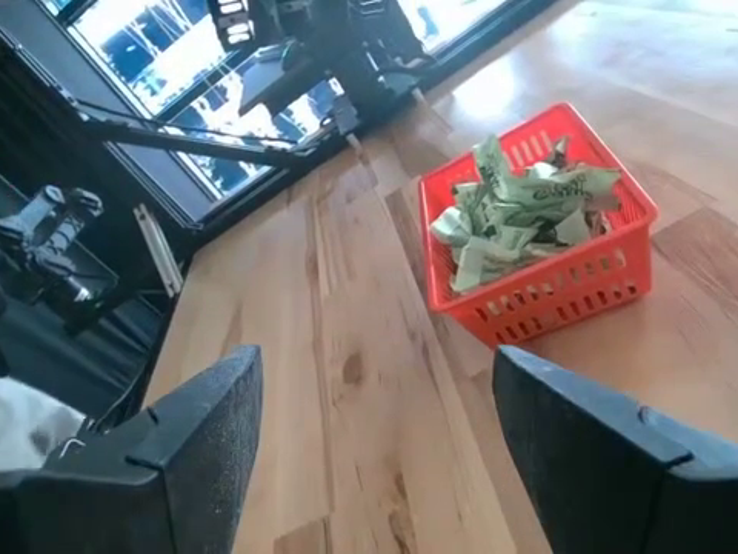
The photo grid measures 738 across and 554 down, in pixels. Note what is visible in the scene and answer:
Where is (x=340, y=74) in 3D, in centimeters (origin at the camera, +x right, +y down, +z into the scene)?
(-3.9, -27.1, 66.7)

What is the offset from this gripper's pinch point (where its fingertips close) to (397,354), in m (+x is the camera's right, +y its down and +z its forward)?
(0.015, 0.035, 0.238)

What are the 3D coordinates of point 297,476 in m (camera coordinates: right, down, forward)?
(-0.046, 0.127, 0.315)

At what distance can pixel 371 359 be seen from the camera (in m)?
0.360

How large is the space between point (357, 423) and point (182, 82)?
9.185ft

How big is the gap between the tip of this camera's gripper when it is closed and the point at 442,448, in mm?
182

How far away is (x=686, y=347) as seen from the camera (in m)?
0.239

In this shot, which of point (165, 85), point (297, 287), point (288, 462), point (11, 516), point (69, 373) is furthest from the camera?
point (165, 85)

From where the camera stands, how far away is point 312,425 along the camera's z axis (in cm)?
34.2

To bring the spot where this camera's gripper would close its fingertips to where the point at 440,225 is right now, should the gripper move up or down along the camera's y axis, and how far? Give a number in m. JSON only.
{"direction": "up", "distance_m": 0.052}

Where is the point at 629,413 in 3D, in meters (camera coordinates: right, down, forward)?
(0.038, 0.020, 0.076)

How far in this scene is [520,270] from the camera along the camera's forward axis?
0.928 ft

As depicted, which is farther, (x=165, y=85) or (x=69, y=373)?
(x=165, y=85)

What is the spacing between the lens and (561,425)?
82mm

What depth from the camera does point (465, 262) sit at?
0.293m

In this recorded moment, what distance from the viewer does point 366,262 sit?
1.529 ft

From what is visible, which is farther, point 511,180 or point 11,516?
point 511,180

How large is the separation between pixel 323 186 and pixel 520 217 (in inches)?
16.81

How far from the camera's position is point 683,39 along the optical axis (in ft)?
1.440

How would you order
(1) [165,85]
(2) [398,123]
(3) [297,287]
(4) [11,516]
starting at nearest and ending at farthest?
(4) [11,516] < (3) [297,287] < (2) [398,123] < (1) [165,85]

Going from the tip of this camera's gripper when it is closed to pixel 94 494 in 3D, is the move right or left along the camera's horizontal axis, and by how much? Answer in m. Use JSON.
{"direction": "left", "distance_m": 0.029}

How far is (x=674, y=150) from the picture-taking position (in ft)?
1.126

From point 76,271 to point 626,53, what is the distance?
0.801m

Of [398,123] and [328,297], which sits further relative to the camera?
[398,123]

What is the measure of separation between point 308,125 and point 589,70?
0.431 m

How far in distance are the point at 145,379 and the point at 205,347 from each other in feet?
0.304

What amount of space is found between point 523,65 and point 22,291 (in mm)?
765
